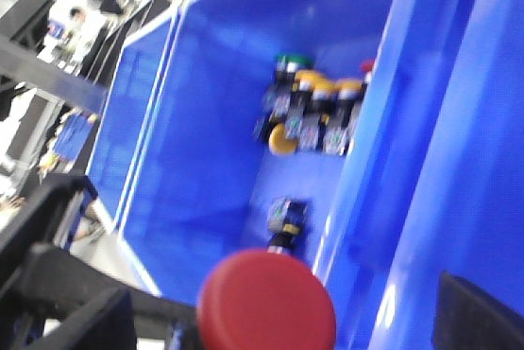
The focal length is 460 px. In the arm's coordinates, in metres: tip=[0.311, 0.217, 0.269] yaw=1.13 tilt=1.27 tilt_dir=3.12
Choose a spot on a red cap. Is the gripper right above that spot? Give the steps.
Red cap: pixel (267, 320)
Where the gripper would land: (323, 328)
Offset right in the image: about -0.009 m
Offset up in the image: about 0.003 m
Image right, in the arm's axes = (cos(yaw), sin(yaw)) = (cos(1.13), sin(1.13)) = (0.427, 0.904)
Image up, in the arm's axes = (-sin(yaw), cos(yaw)) = (-0.904, 0.427)
Move = offset right * image right + offset up * image up = -0.009 * (0.427, 0.904) + 0.003 * (-0.904, 0.427) = (-0.007, -0.007) m
New position = tip + move = (0.311, 0.217) + (-0.007, -0.007) = (0.304, 0.210) m
Length of the move = sqrt((-0.007)^2 + (-0.007)^2) = 0.010 m
Lined up (within 0.02 m)? 0.010 < 0.02, so yes
